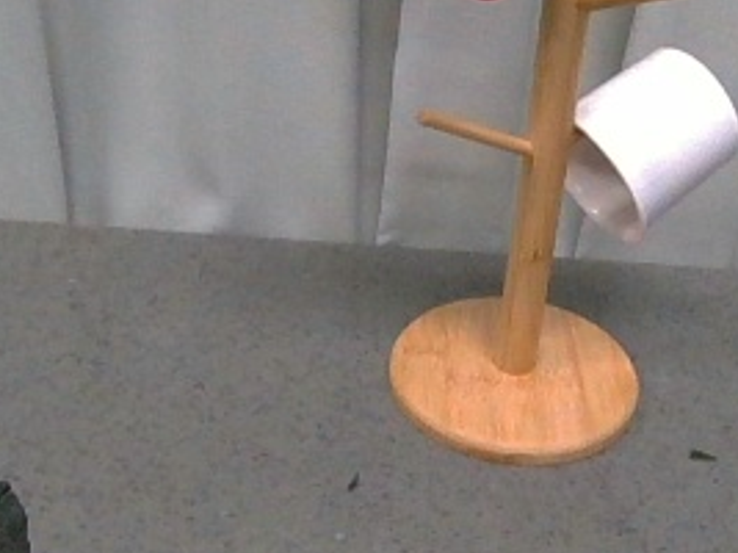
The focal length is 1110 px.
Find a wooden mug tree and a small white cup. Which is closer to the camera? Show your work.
Wooden mug tree: pixel (509, 377), depth ≈ 57.6 cm
Small white cup: pixel (659, 128), depth ≈ 50.0 cm
Comparison: 50.0 < 57.6
Closer to the camera: small white cup
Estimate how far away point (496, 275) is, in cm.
68.2
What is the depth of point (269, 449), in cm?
53.6
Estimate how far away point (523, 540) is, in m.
0.494
